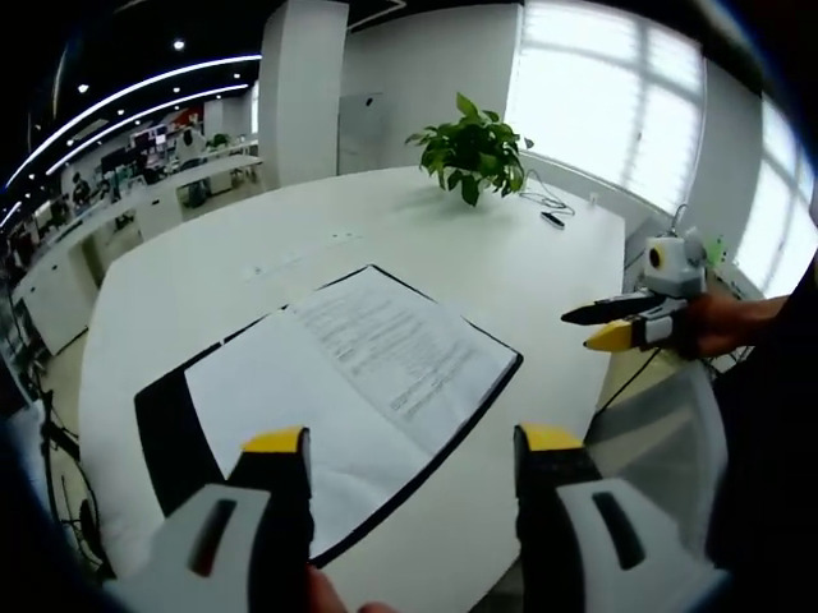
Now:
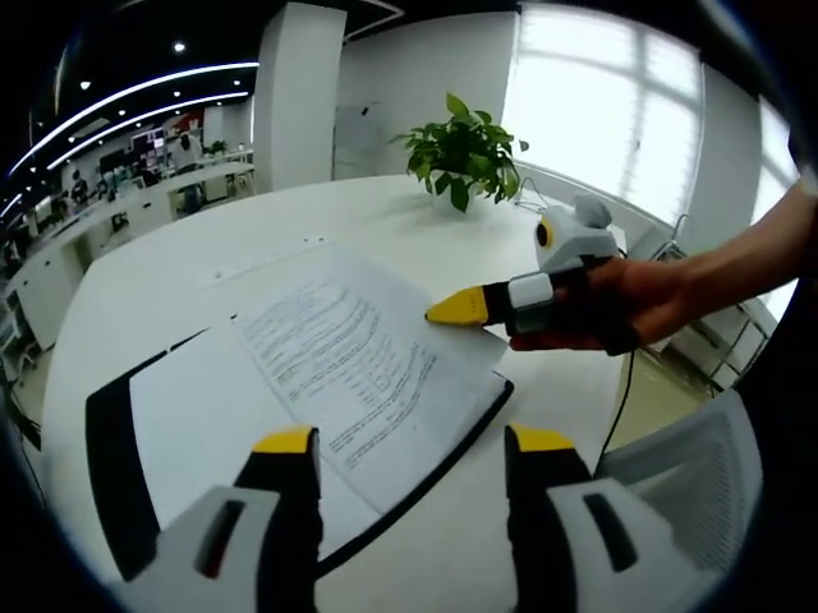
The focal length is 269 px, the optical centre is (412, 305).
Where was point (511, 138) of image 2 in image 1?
[517, 137]
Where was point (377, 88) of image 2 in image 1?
[380, 79]
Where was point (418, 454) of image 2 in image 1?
[457, 409]
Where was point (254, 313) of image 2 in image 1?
[304, 304]
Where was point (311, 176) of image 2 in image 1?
[317, 168]
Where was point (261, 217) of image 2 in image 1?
[284, 214]
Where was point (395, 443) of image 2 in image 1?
[439, 402]
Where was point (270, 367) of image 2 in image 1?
[330, 349]
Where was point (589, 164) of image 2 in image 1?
[591, 153]
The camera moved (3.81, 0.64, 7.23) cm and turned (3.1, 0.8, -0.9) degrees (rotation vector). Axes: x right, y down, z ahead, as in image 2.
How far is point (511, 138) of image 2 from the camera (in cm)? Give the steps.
Match in image 1: (517, 137)
Lens distortion: too large to triangulate
Estimated depth: about 65.6 cm
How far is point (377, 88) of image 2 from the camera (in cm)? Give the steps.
Match in image 1: (380, 79)
Lens distortion: too large to triangulate
Estimated depth: about 242.2 cm
